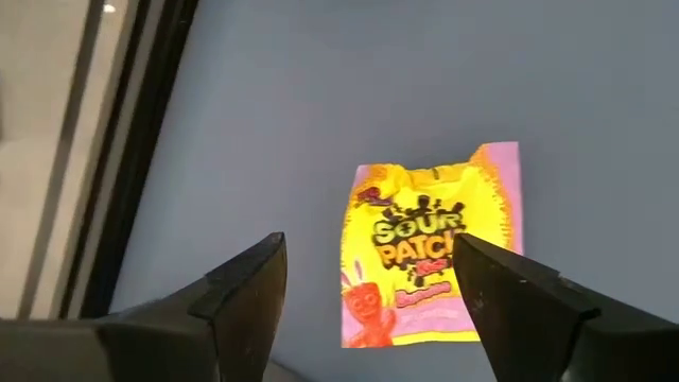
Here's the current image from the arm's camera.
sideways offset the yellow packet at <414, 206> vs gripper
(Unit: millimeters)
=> 17 millimeters to the right
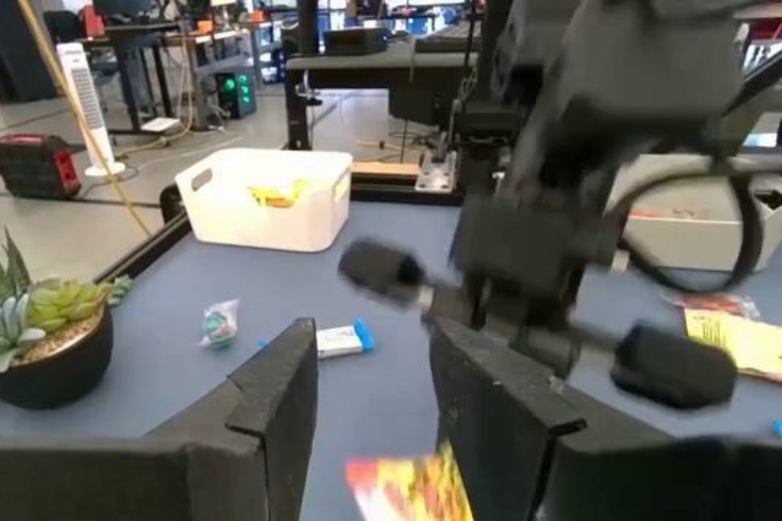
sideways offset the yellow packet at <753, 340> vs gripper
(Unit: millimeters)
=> 317 millimeters to the right
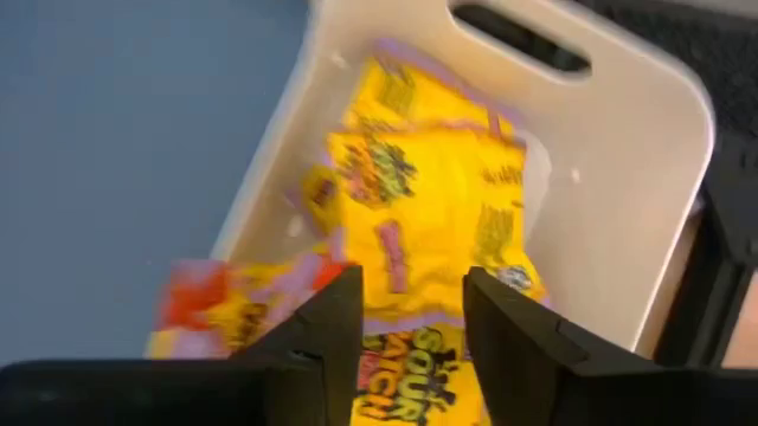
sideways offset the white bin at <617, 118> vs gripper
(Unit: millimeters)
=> 79 millimeters to the right
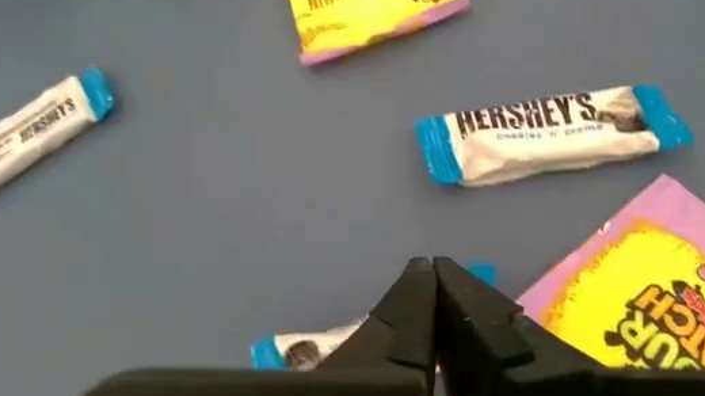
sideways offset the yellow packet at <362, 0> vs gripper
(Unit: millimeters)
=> 26 millimeters to the left
